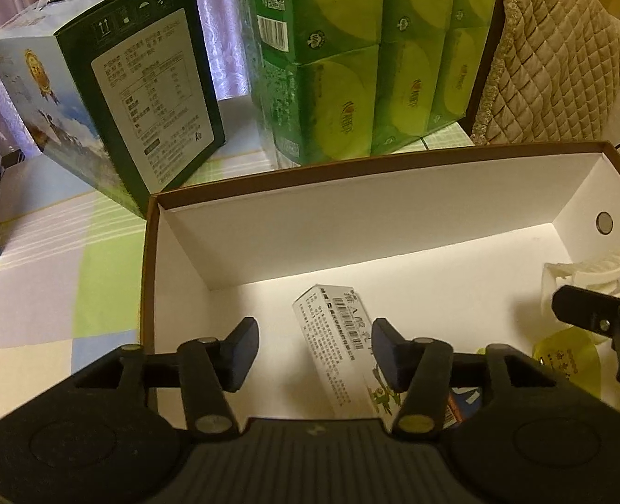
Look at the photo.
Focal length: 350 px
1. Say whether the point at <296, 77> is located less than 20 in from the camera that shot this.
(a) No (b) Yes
b
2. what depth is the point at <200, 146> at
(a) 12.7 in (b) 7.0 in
a
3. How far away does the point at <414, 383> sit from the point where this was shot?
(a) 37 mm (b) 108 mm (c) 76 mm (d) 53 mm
c
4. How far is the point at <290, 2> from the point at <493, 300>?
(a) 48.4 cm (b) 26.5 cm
b
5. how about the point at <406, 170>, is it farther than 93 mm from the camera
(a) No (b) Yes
b
